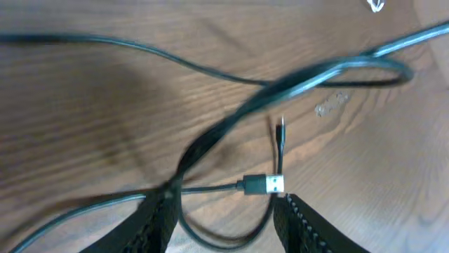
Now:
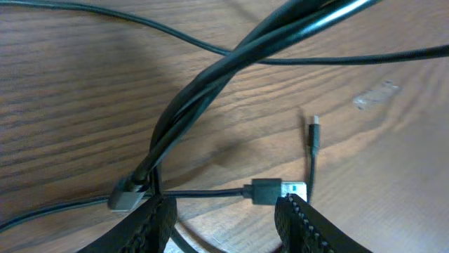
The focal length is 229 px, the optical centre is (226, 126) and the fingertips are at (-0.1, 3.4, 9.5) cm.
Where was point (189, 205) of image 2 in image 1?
[192, 200]
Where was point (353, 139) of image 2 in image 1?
[316, 140]
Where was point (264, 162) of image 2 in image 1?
[247, 162]
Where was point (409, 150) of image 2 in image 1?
[357, 147]
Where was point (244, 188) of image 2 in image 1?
[238, 183]
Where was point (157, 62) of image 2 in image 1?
[161, 83]
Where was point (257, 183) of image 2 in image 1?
[248, 179]
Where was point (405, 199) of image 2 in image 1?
[355, 186]
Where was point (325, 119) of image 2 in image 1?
[294, 125]
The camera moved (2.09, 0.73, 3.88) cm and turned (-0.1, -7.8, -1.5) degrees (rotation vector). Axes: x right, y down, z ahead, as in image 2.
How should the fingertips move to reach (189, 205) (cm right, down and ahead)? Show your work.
Match in image 1: (192, 200)
Lens distortion: small
Without the rotation = (192, 200) rotated by (0.1, 7.8, 1.5) degrees = (222, 198)
Shift in x = 222 − 189 = 33 px
Pixels from centre = 222 − 226 = -4 px
Depth = (focal length × move right − pixels from centre × move ahead) ÷ shift = (229 × 2.09 − (-4) × 3.88) ÷ 33 = (478.61 − (-15.52)) ÷ 33 = 494.13 ÷ 33 = 15.0 cm
Right of the camera = (x − centre x) × depth ÷ focal length = (189 − 226) × 15.0 ÷ 229 = -2.4 cm
Down from the camera = (y − centre y) × depth ÷ focal length = (205 − 126) × 15.0 ÷ 229 = 5.2 cm
From the fingertips = (right, down, depth) − fingertips = (-2.4, 5.2, 15.0) − (-0.1, 3.4, 9.5) = (-2.3, 1.8, 5.5) cm
Between the fingers? no
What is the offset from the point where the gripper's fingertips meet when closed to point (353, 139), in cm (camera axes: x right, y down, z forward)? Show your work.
Match in image 1: (316, 140)
Lens distortion: small
Without the rotation = (316, 140) rotated by (0.1, 7.8, 1.5) degrees = (354, 143)
Shift in y = 143 − 139 = 4 px, too small to triangulate
Estimated depth ≈ 22.0 cm
Right of the camera ≈ 12.4 cm
Down from the camera ≈ 1.2 cm
From the fingertips = (right, down, depth) − fingertips = (12.4, 1.2, 22.0) − (-0.1, 3.4, 9.5) = (12.5, -2.2, 12.5) cm
Between the fingers? no
